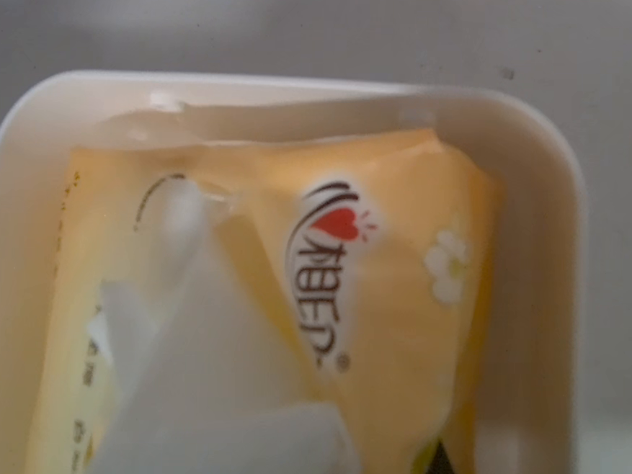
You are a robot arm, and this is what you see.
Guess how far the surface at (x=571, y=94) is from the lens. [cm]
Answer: 13.4 centimetres
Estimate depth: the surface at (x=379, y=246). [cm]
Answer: 7.6 centimetres
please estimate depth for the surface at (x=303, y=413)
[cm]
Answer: 7.0 centimetres
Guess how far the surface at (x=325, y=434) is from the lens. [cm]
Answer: 7.0 centimetres
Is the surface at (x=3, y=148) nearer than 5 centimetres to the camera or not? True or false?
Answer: False
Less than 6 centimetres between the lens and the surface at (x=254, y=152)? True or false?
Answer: False
